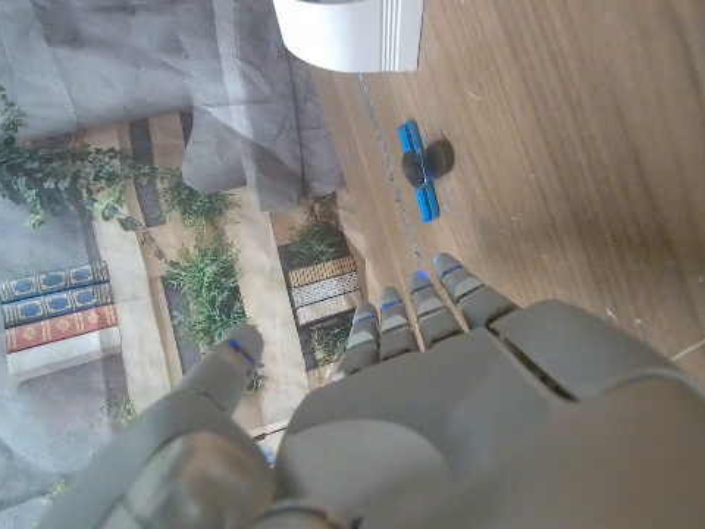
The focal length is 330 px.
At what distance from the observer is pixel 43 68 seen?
600 mm

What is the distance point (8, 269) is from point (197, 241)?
25.9 cm

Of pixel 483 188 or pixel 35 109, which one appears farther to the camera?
pixel 35 109

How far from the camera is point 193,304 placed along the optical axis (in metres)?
0.566

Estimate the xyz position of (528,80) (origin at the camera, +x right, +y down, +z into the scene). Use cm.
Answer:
(7.9, -7.6, 14.2)

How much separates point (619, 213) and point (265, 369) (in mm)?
545

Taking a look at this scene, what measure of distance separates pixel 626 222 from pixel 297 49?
0.209 meters

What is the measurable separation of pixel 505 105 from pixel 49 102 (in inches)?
29.32

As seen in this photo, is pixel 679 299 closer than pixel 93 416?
Yes

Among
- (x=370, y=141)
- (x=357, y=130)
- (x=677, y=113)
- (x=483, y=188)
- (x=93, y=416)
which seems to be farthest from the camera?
(x=93, y=416)

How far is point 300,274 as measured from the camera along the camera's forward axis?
0.587 meters

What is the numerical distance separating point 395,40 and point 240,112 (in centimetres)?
49.1

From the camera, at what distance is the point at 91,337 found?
21.38 inches

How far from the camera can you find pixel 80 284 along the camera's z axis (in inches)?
21.66

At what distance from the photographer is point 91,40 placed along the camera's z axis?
60.5 cm

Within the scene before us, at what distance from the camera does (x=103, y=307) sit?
0.549 meters

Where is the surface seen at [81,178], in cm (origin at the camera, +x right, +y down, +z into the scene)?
(-41.2, -12.1, 55.7)

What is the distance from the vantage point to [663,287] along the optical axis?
0.107 metres

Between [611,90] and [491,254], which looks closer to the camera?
[611,90]

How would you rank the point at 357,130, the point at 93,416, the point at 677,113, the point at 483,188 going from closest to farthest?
the point at 677,113, the point at 483,188, the point at 357,130, the point at 93,416

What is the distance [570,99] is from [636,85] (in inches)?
1.04

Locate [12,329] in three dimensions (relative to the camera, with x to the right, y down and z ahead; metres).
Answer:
(-0.491, 0.089, 0.536)

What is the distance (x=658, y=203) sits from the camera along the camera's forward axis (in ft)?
0.333
